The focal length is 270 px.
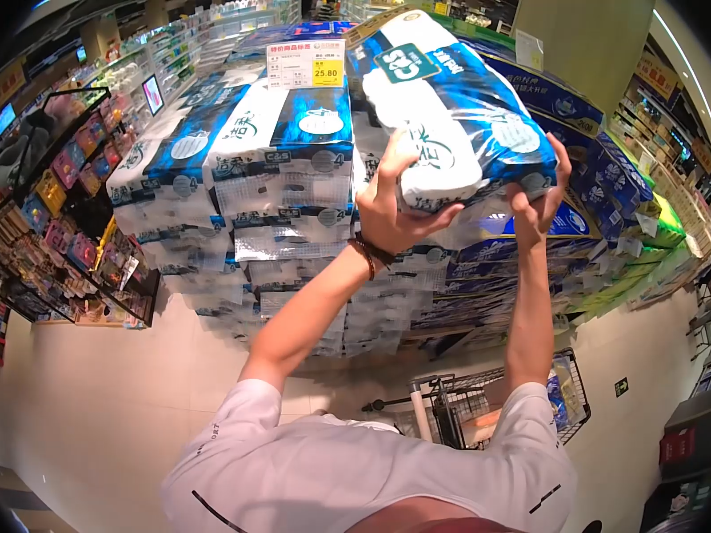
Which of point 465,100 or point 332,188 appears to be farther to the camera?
point 332,188

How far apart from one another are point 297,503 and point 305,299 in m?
0.266

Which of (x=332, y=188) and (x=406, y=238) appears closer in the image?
(x=406, y=238)

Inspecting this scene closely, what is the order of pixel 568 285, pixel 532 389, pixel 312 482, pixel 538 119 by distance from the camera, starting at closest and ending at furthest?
pixel 312 482 < pixel 532 389 < pixel 538 119 < pixel 568 285

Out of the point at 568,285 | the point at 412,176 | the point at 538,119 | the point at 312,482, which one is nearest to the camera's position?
the point at 312,482

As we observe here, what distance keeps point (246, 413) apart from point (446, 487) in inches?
9.34

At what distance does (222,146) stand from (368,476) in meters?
0.435

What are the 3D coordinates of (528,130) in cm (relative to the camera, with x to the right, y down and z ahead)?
(21.1, -16.9, 25.5)

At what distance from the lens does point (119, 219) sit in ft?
1.284

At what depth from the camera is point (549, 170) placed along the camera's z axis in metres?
0.243

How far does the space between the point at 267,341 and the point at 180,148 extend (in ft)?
1.063

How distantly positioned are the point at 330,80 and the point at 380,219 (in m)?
0.326

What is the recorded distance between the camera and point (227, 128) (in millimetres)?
347

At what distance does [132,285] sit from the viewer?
139.4cm

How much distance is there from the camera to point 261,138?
0.333 metres

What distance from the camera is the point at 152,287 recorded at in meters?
1.538

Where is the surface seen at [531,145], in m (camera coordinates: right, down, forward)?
(0.203, -0.144, 0.247)

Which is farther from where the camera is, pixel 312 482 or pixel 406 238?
pixel 406 238

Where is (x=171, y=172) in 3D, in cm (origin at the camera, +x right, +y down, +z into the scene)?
(-25.9, -13.6, 30.6)

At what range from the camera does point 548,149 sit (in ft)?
0.792

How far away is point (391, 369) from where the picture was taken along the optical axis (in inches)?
58.24

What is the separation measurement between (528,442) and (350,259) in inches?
13.92

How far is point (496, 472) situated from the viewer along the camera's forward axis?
206mm
